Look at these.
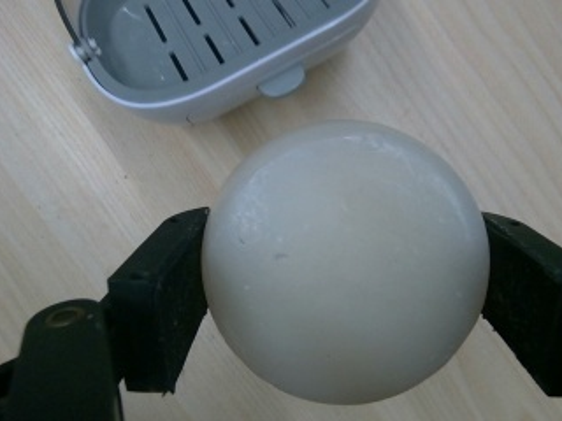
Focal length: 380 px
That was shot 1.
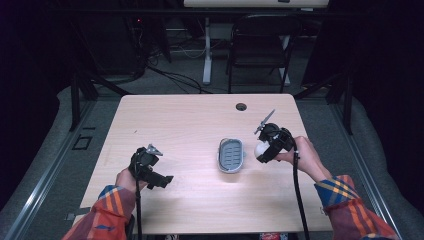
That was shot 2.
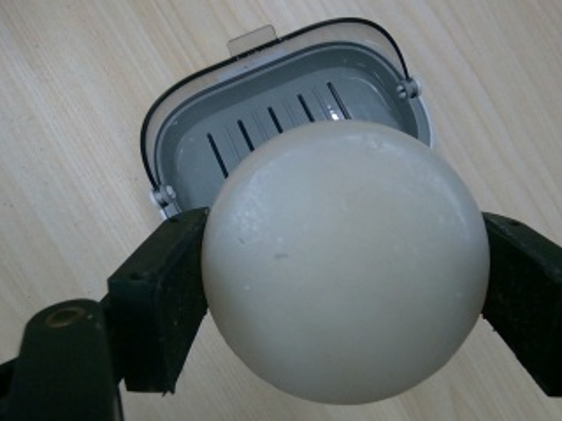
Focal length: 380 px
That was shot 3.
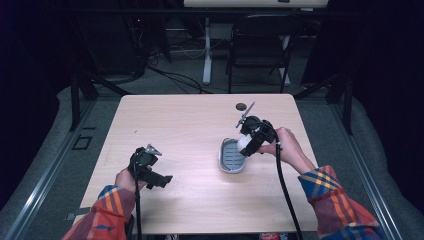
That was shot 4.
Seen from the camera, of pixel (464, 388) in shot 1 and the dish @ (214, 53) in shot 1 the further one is pixel (464, 388) in shot 1.
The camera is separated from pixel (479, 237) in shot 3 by 8.0 centimetres.
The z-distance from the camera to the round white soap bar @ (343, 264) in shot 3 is 7.7 centimetres.
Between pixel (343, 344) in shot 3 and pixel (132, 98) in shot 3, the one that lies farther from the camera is pixel (132, 98) in shot 3.
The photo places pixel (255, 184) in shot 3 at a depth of 8.0 centimetres.
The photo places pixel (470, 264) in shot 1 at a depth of 7.8 centimetres.
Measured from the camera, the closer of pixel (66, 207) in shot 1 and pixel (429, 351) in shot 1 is pixel (429, 351) in shot 1.
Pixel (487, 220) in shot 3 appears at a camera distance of 8.9 centimetres.
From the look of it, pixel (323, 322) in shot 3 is 7.9 centimetres from the camera.
